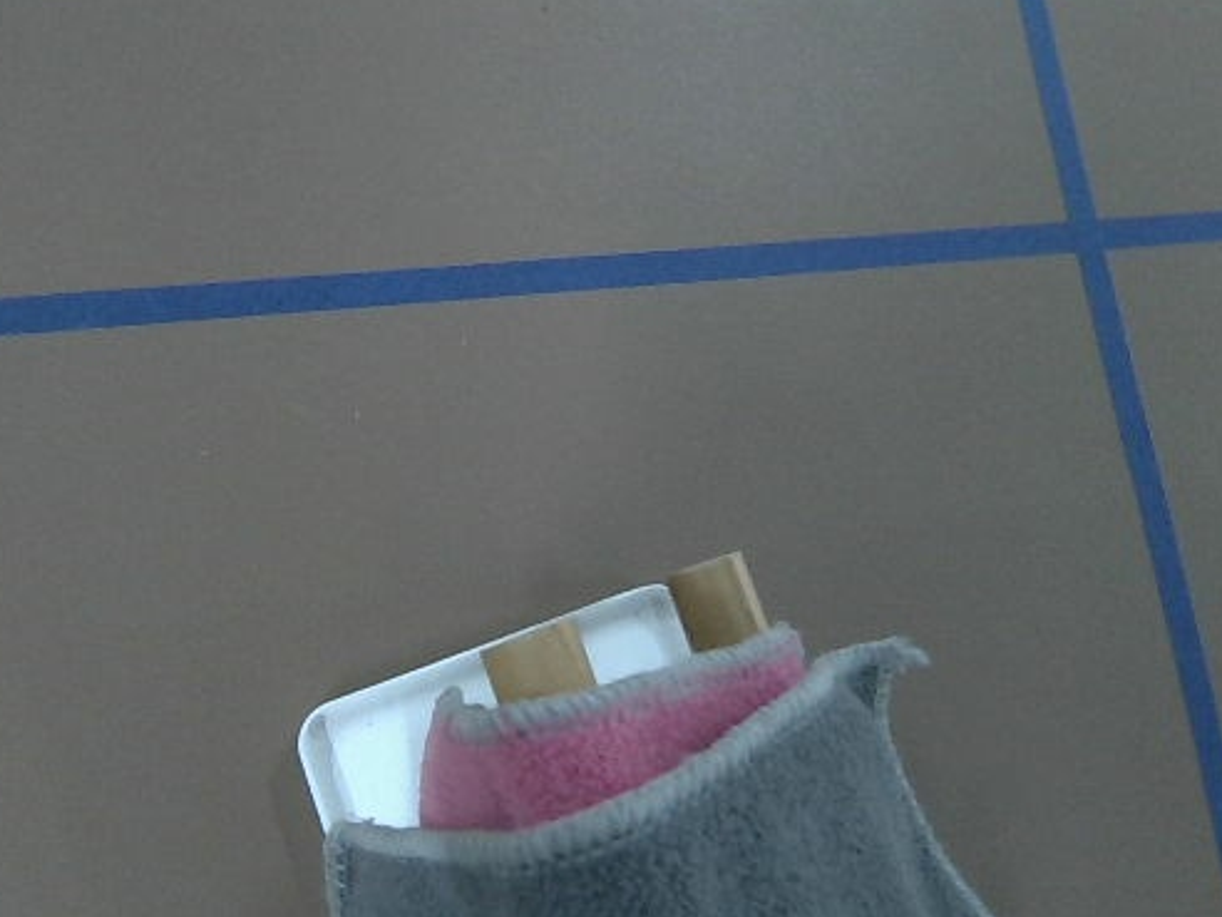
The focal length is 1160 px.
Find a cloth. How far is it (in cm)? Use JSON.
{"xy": [522, 764], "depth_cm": 16.3}
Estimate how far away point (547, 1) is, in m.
0.339
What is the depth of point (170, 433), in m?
0.295
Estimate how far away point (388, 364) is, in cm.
30.9
